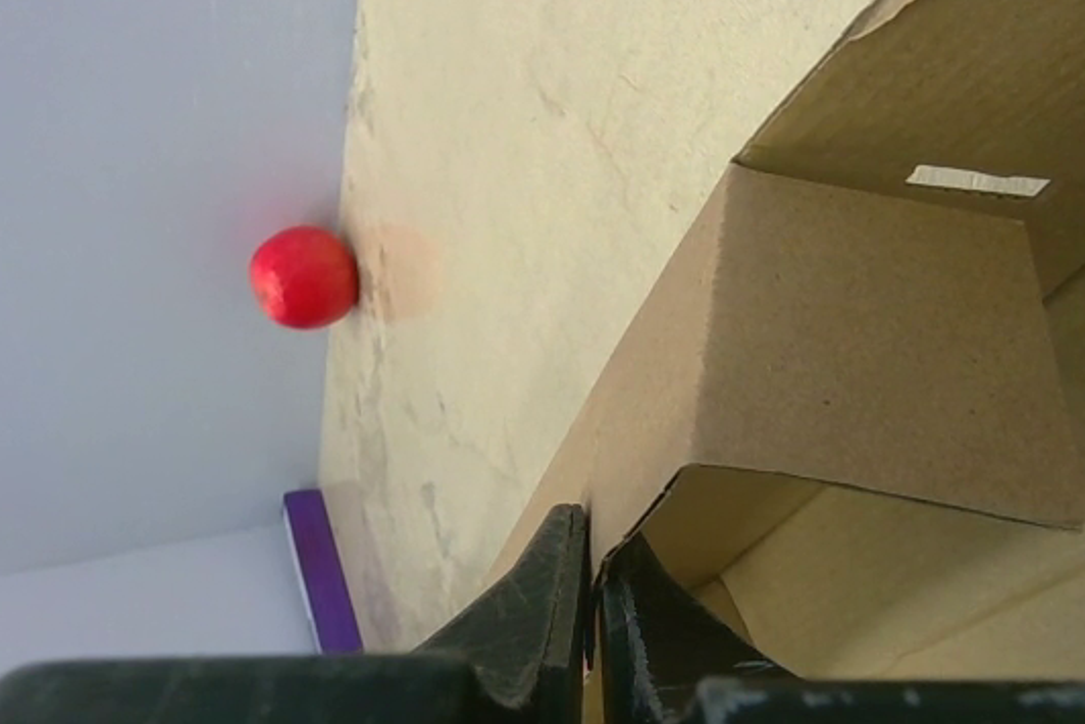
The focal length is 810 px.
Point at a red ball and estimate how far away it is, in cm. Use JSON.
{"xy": [302, 270], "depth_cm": 58.3}
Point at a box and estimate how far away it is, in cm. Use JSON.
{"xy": [908, 412], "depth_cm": 9.7}
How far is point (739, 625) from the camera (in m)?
0.274
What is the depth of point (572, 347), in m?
0.346
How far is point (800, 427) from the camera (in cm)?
9.5
